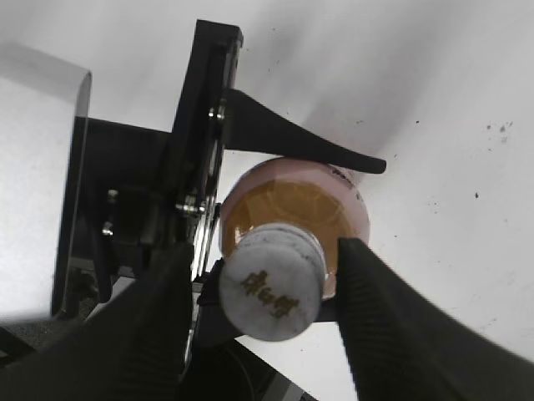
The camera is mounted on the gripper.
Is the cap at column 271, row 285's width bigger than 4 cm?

nope

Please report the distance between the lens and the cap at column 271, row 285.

Estimated at 4.2 in.

